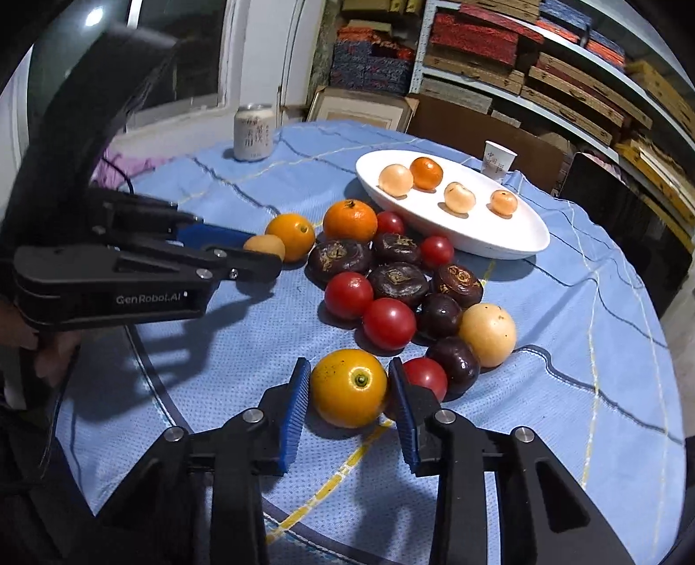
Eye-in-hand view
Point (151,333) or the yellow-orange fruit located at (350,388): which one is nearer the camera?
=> The yellow-orange fruit located at (350,388)
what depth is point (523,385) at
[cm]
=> 14.2 cm
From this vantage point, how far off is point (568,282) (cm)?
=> 25.7 cm
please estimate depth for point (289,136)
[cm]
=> 48.0 cm
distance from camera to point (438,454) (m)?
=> 0.062 m
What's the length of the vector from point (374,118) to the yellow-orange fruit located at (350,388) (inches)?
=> 61.0 in
